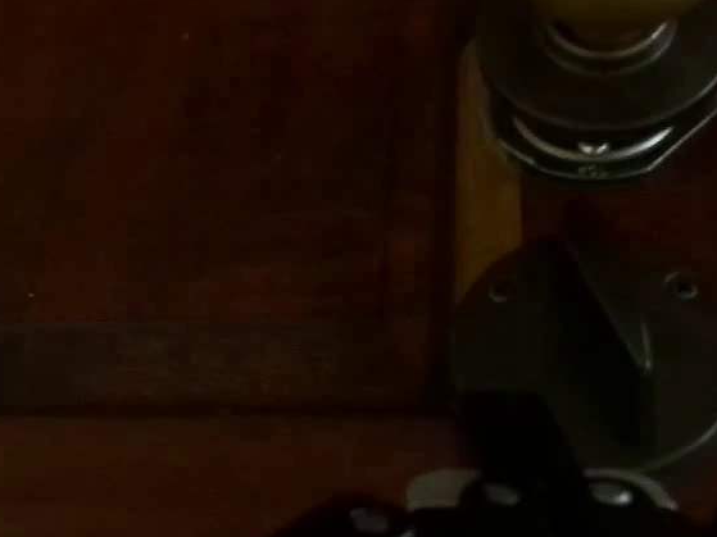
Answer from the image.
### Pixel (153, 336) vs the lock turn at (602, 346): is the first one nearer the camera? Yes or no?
no

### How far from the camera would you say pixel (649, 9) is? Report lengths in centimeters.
Its depth is about 21.2 centimeters.

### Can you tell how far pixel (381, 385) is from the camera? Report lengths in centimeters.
23.8 centimeters.

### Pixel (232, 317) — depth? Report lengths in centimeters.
The camera is 25.8 centimeters from pixel (232, 317).

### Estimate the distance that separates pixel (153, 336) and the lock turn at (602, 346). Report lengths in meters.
Somewhere around 0.122 meters.

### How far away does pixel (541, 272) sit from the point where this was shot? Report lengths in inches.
Around 8.7 inches.

